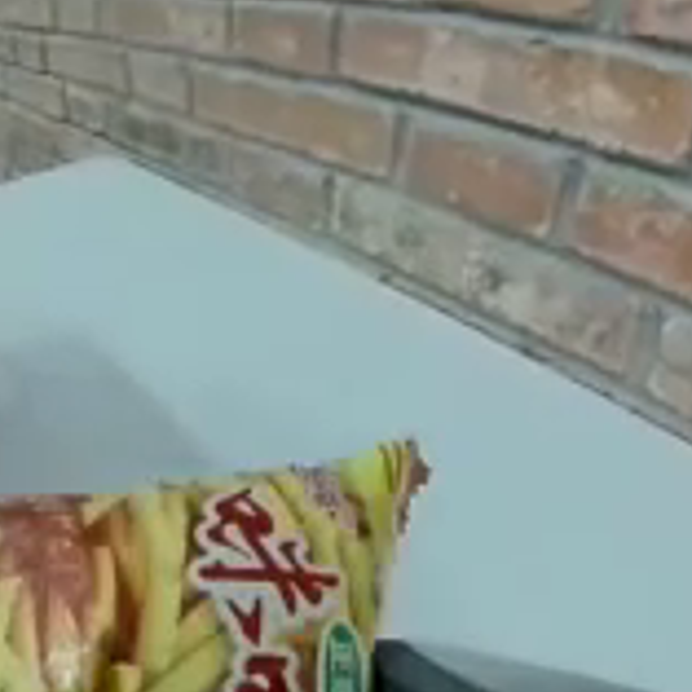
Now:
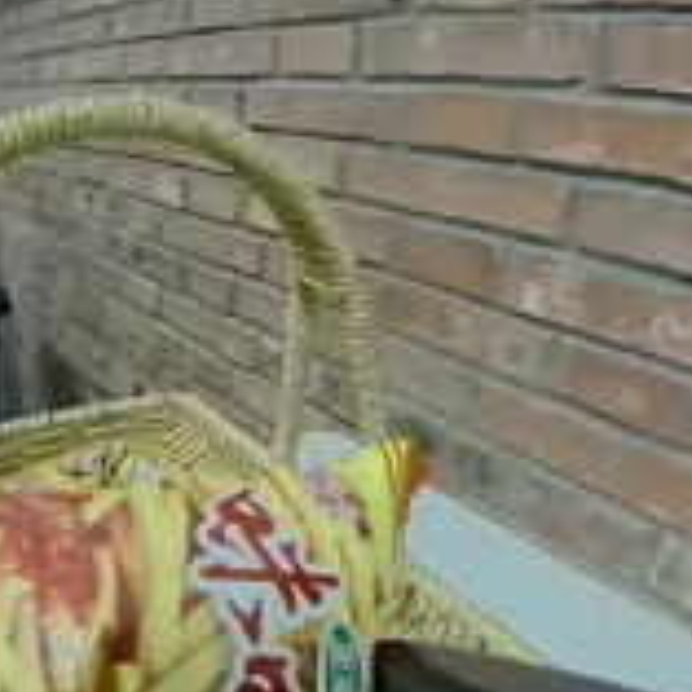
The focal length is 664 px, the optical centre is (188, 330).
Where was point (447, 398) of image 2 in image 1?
[175, 94]
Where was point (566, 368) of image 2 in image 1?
[240, 30]
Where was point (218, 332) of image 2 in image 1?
[41, 94]
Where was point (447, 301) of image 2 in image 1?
[160, 0]
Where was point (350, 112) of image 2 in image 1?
out of view
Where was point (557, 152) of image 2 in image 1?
out of view
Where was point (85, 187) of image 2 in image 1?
out of view
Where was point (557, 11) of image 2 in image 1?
out of view
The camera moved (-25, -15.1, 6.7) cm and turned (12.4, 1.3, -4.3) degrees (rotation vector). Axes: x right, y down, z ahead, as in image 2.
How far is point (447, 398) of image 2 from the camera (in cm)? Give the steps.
Same point in image 1: (175, 94)
Lens distortion: too large to triangulate
Depth by eye ~ 58.1 cm
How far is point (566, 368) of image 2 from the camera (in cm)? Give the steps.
Same point in image 1: (240, 30)
Lens distortion: too large to triangulate
Depth by eye ~ 47.8 cm
